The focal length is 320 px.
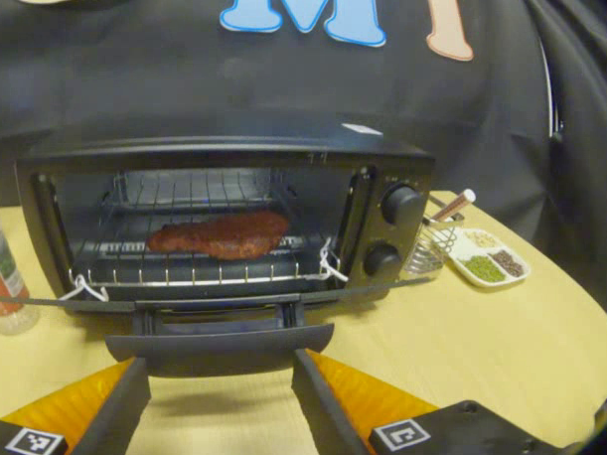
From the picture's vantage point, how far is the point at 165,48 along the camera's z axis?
0.44 metres

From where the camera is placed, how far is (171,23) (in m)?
0.42

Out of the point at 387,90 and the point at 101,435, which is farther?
the point at 387,90

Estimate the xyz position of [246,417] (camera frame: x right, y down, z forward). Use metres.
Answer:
(-0.031, 0.165, 0.202)

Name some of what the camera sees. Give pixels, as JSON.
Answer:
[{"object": "pale wooden worktop", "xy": [468, 343]}, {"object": "black electric oven", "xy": [225, 220]}]

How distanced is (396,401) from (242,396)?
16.6 cm

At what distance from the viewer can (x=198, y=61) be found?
482mm

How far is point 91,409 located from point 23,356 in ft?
0.71

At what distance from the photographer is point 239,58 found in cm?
50.9

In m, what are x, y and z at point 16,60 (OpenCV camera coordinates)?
(-0.484, -0.362, 0.318)

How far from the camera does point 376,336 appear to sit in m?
0.31

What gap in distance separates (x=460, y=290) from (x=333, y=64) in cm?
52.7

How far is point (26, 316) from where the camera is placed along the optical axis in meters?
0.21

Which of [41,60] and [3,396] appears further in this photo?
[41,60]

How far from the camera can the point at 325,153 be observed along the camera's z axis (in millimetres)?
207

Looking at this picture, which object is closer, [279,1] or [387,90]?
[279,1]

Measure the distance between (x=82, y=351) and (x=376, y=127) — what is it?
71.9 centimetres

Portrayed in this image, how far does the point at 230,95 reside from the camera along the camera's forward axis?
0.54 meters
